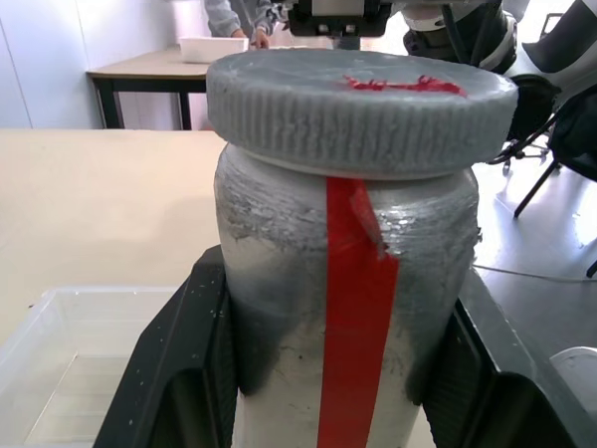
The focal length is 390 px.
1. Estimate, in the real 3D scene, the distance from the jar at column 347, row 287 to pixel column 422, row 375.
2.7 cm
2. Looking at this photo, what's the depth of the jar at column 347, row 287?
5.8 cm
3. Does the gap between the lens and pixel column 422, row 375 exceed 10 cm?
no
4. Does pixel column 428, row 291 fall at a range of less than 8 cm from the camera?
yes
5. Camera-to-pixel column 475, row 315 range?
6.5 cm
6. Based on this photo, what's the distance between pixel column 590, row 69 and pixel column 258, row 362?
39.3 cm
